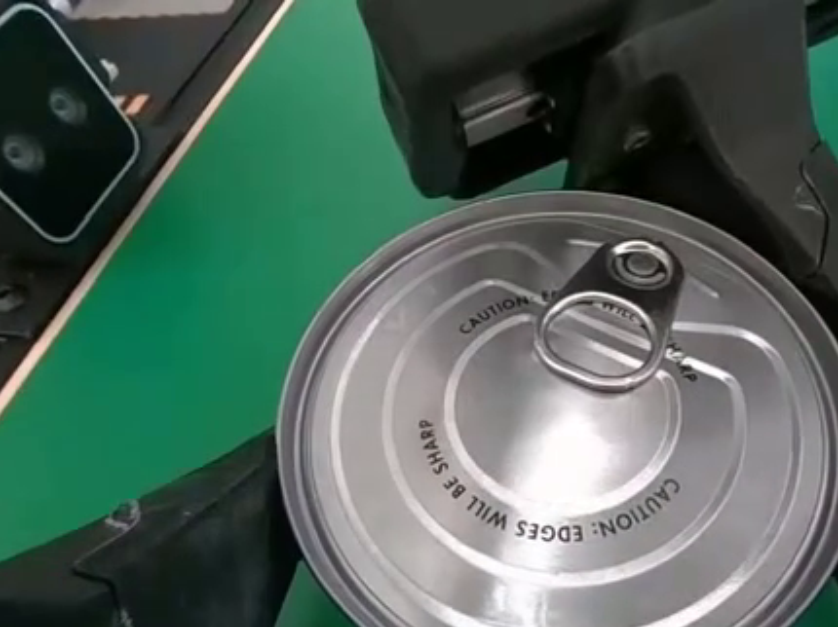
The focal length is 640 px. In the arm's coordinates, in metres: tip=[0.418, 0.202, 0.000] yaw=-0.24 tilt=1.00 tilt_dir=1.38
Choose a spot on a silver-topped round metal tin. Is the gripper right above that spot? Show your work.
Silver-topped round metal tin: pixel (573, 458)
Spot straight below the gripper: (574, 459)
Error right in the picture ≈ -0.001 m
Error up in the picture ≈ -0.006 m
Picture right, in the arm's axes = (cos(yaw), sin(yaw)) = (cos(-0.24), sin(-0.24)) = (0.971, -0.238)
Picture up, in the arm's axes = (-sin(yaw), cos(yaw)) = (0.238, 0.971)
Move = error right × picture right + error up × picture up = -0.001 × (0.971, -0.238) + (-0.006) × (0.238, 0.971) = (-0.002, -0.006) m
Goal = tip + move = (0.418, 0.202) + (-0.002, -0.006) = (0.416, 0.196) m
Length of the move = √((-0.002)² + (-0.006)²) = 0.006 m
Lined up (within 0.02 m)? 0.006 < 0.02, so yes
